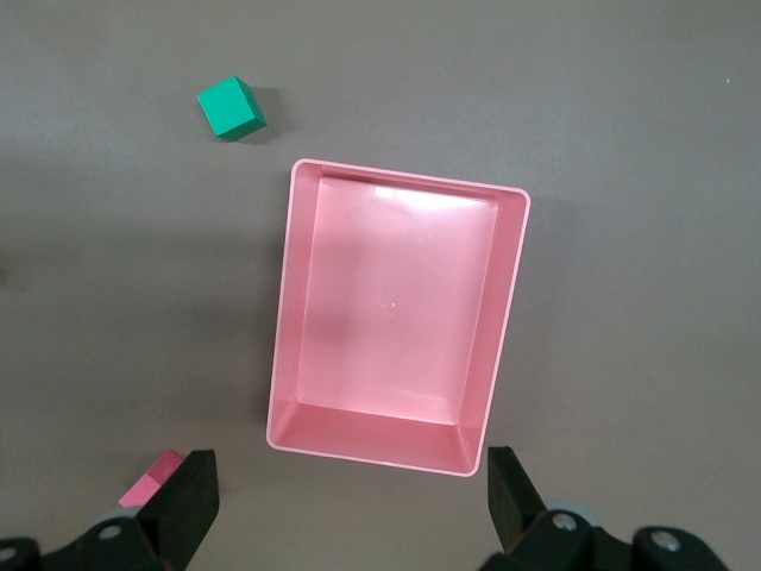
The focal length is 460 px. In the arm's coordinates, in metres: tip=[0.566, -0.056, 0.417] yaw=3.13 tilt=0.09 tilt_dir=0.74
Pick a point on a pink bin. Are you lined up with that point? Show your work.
Pink bin: at (283, 320)
Where the gripper would land: (392, 275)
Gap right in the image ≈ -0.118 m
Gap up in the image ≈ -0.036 m
Image right, in the arm's axes = (cos(yaw), sin(yaw)) = (cos(3.13), sin(3.13)) = (-1.000, 0.012)
Image up, in the arm's axes = (-sin(yaw), cos(yaw)) = (-0.012, -1.000)
Move = gap right · image right + gap up · image up = -0.118 · (-1.000, 0.012) + (-0.036) · (-0.012, -1.000) = (0.118, 0.035) m
New position = tip + move = (0.566, -0.056) + (0.118, 0.035) = (0.684, -0.021) m
Distance to move = √(0.118² + 0.035²) = 0.123 m
Lined up (within 0.02 m)? 0.123 ≥ 0.02, so no
